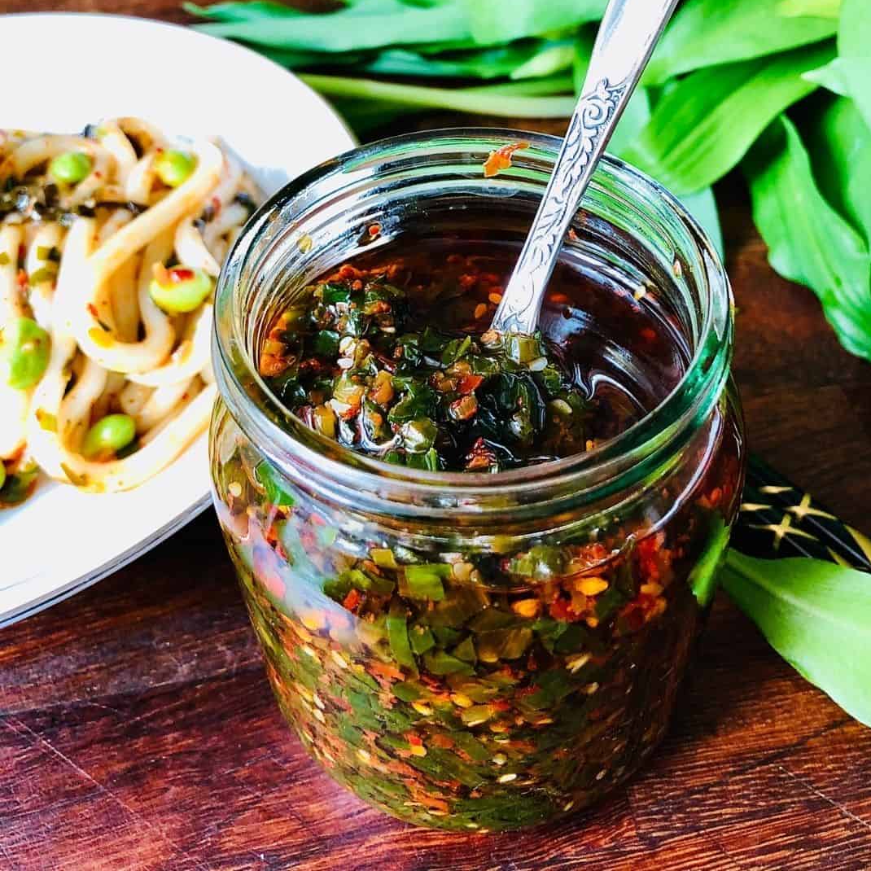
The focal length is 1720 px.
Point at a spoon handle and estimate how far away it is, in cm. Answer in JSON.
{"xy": [638, 5], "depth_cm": 25.5}
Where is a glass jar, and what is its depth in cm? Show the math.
Position in the image: (479, 563)
Edges: (461, 130), (490, 825)
Size in the image = sqrt((490 - 461)^2 + (825 - 130)^2) = 696 px
Real size: about 10.1 cm
Distance from the camera = focal length * real size / size in the image = 1720 * 10.1 / 696 = 25.0 cm
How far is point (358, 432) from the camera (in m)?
0.248
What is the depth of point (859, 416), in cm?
34.2
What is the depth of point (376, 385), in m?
0.250
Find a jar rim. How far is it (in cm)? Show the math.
Position in the image: (432, 483)
Edges: (218, 369), (728, 333)
Size in the image = sqrt((728 - 218)^2 + (369 - 333)^2) = 511 px
Real size: about 7.1 cm
Distance from the camera = focal length * real size / size in the image = 1720 * 7.1 / 511 = 23.9 cm
